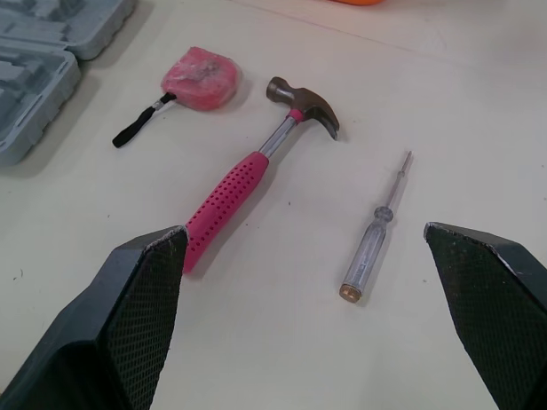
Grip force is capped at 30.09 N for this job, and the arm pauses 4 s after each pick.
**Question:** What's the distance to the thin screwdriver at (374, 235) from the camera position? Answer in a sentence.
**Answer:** Seen from the camera, the thin screwdriver at (374, 235) lies at a depth of 23.1 cm.

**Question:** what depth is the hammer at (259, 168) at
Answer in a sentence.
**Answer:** The distance between the lens and the hammer at (259, 168) is 25.4 cm.

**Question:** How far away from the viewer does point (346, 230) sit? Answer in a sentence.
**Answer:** The distance from the camera to point (346, 230) is 23.4 cm.

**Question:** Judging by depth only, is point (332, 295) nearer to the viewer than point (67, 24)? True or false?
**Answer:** True.

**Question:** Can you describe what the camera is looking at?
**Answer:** A few hand tools are laid out on a pale, slightly marked surface, including a claw hammer and a screwdriver with a clear handle. A rounded pinkish-red item with a black strap lies near them, and part of a grey plastic case shows at the upper left. Dark gripper fingers reach in from the lower corners.

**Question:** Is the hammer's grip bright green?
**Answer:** No, the hammer's grip is pink.

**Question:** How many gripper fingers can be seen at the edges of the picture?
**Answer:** Two gripper fingers can be seen.

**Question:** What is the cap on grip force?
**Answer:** 30.09 N

